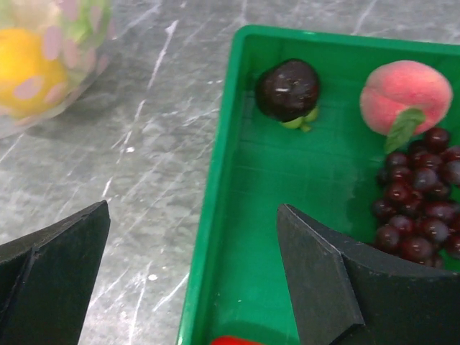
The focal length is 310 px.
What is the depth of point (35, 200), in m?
0.35
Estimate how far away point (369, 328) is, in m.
0.07
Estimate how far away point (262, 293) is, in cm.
30.6
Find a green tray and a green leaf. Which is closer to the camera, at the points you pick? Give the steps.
Green tray: pixel (278, 165), depth ≈ 33.4 cm
Green leaf: pixel (411, 118), depth ≈ 27.6 cm
Compare the depths: 27.6 < 33.4
Closer: green leaf
